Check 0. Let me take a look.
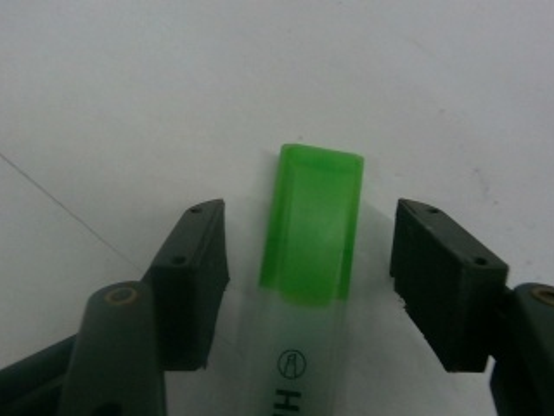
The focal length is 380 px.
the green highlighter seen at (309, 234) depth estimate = 3.8 inches
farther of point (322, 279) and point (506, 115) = Point (506, 115)
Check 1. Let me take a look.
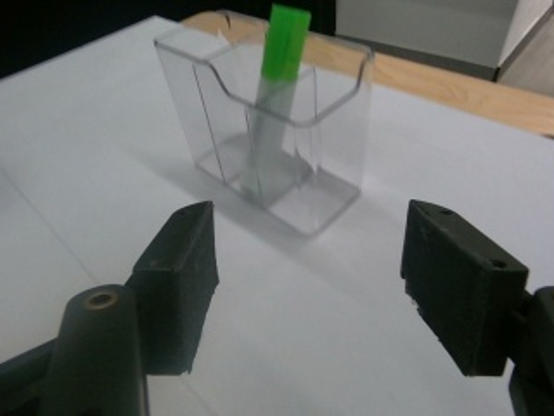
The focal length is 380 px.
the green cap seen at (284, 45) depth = 8.6 inches
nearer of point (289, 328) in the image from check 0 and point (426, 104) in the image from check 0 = Point (289, 328) in the image from check 0
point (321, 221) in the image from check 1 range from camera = 9.5 inches
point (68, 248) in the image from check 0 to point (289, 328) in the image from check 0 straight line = 2.6 inches
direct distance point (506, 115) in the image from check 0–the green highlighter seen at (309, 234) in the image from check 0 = 3.1 inches
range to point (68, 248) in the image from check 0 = 4.2 inches
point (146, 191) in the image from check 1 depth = 11.4 inches
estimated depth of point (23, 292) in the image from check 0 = 4.1 inches
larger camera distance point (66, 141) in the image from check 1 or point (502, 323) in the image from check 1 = Point (66, 141) in the image from check 1
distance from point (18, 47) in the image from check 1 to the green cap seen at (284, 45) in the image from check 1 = 32.2 inches
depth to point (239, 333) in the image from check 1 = 7.9 inches
